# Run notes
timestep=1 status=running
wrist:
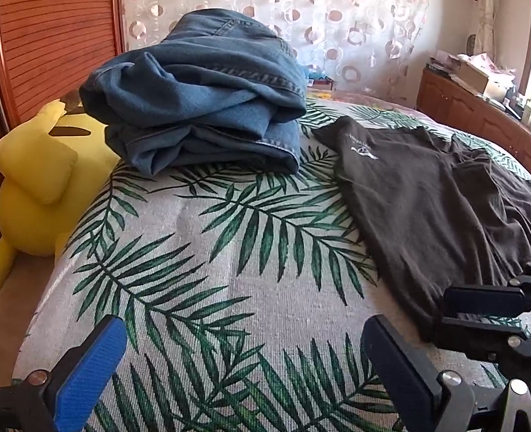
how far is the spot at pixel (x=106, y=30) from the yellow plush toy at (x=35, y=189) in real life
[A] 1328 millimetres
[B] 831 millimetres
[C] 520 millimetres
B
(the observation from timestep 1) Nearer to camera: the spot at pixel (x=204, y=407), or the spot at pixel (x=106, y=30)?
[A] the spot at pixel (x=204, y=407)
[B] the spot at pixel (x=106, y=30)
A
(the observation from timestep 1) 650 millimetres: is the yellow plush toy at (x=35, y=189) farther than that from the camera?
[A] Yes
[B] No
B
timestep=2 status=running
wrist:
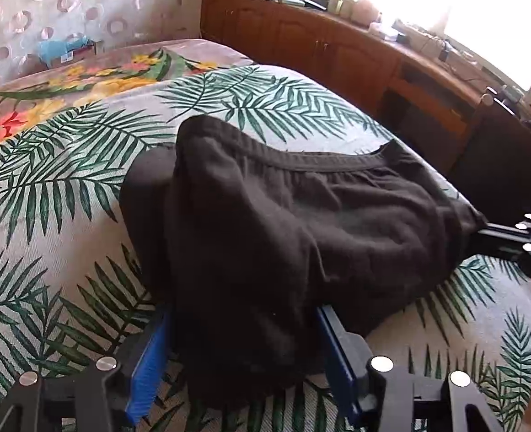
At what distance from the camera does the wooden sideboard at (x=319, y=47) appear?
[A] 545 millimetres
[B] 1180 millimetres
B
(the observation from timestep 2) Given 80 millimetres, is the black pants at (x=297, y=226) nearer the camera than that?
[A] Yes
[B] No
B
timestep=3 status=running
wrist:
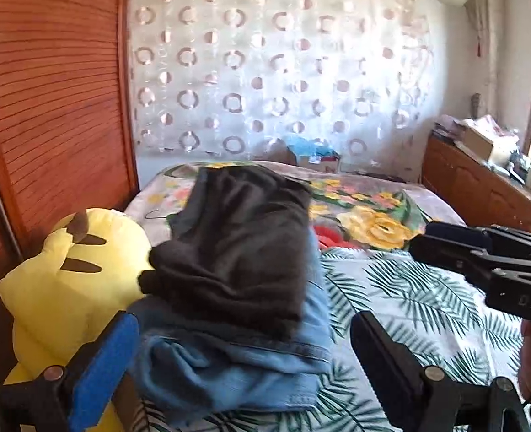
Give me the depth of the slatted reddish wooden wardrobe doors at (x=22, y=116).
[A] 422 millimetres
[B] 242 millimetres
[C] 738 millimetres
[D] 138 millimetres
A
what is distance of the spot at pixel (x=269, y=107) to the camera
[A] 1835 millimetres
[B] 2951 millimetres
A
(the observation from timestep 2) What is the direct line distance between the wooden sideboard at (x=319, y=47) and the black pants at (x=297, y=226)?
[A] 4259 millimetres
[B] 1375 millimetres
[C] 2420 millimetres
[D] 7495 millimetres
B
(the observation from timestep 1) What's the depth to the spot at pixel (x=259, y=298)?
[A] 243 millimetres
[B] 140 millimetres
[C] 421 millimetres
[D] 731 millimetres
B
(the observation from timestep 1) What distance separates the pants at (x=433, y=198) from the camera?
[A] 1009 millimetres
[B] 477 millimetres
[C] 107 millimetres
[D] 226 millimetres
D
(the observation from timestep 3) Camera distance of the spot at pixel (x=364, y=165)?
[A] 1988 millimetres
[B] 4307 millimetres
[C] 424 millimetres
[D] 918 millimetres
A
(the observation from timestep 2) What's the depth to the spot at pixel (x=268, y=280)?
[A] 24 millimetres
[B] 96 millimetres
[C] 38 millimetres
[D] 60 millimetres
B
